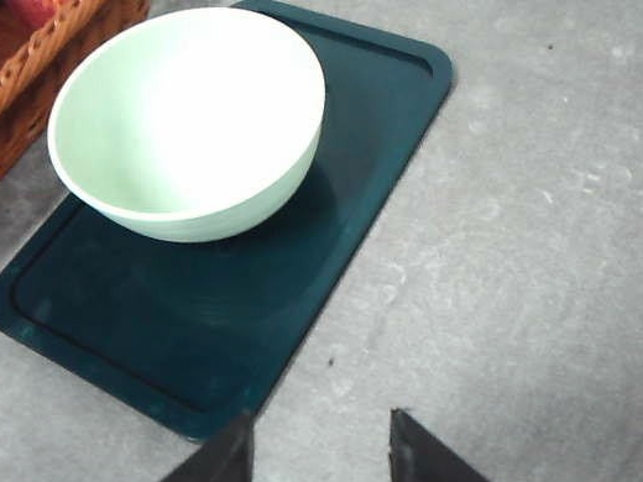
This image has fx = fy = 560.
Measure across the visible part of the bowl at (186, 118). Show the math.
True size ≈ 13.3 cm
Edges: (62, 90), (314, 153)
Size in pixels = √((314 − 62)² + (153 − 90)²) = 260 px
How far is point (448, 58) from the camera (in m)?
0.335
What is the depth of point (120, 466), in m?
0.256
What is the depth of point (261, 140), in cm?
31.4
